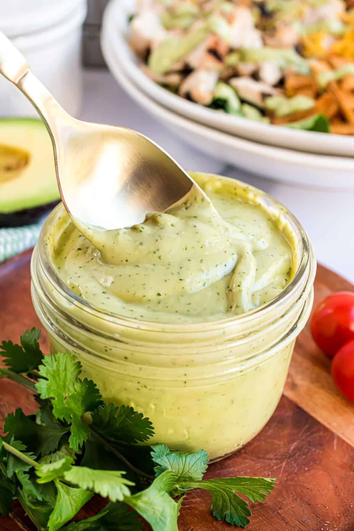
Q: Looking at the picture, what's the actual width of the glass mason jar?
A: Roughly 3.2in.
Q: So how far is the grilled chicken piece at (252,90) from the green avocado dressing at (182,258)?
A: Roughly 8.4in.
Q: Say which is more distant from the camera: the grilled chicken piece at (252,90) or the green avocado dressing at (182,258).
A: The grilled chicken piece.
